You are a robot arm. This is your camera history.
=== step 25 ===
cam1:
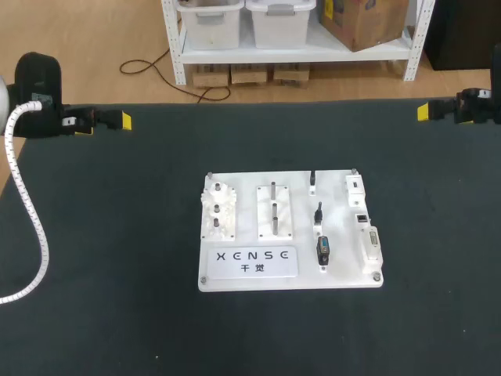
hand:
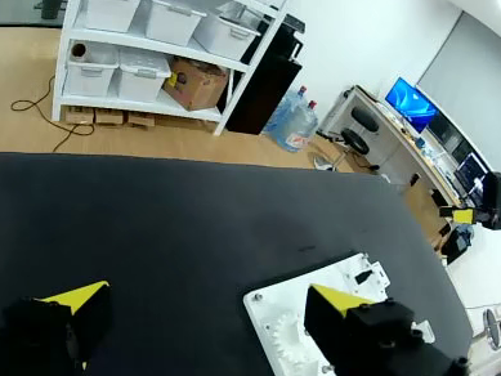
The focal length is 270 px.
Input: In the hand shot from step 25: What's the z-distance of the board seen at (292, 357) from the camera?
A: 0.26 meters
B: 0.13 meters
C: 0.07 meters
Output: A
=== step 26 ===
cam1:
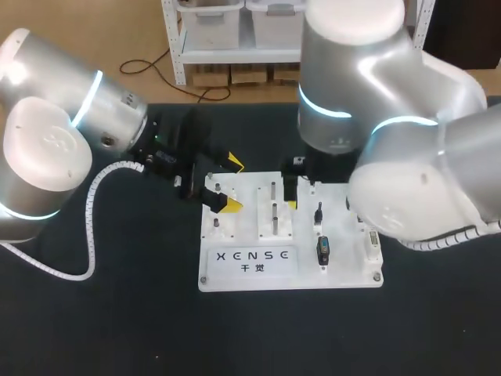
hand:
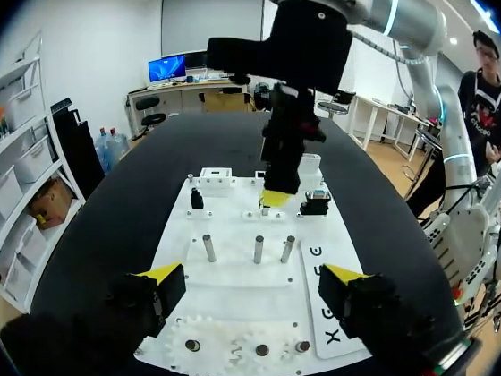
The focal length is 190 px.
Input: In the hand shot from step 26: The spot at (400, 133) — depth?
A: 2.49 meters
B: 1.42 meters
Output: A
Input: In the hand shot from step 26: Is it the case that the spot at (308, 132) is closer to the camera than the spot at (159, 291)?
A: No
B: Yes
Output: A
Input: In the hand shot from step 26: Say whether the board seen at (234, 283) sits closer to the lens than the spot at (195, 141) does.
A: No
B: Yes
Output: B
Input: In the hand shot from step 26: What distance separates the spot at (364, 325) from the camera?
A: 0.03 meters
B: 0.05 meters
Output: B
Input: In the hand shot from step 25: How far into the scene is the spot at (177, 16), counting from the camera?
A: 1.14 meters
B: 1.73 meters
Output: A
